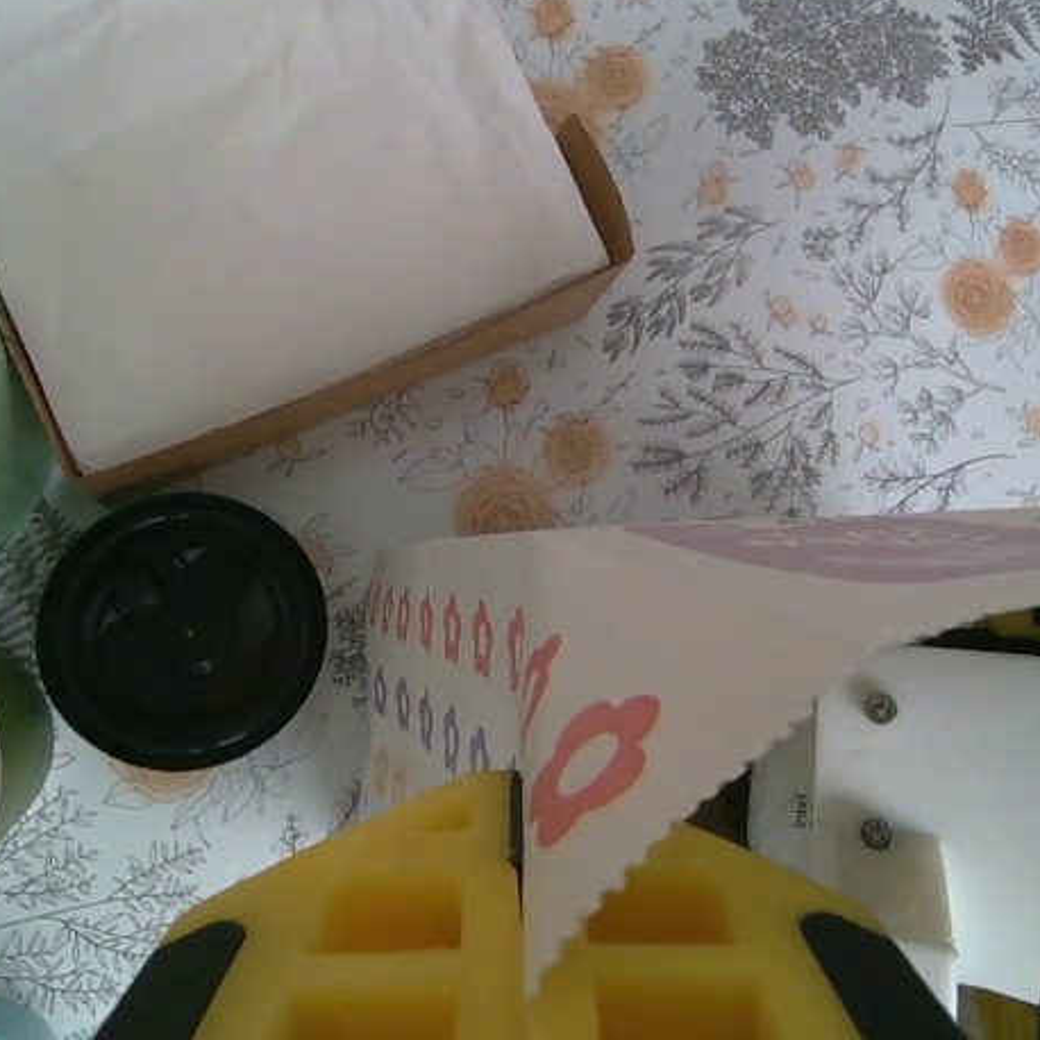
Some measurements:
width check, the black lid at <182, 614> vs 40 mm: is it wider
Yep.
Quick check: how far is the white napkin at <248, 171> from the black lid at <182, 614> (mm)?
Approx. 156 mm.
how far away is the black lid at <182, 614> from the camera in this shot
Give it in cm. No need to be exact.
Approx. 30 cm.
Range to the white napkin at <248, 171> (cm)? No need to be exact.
Approx. 31 cm.
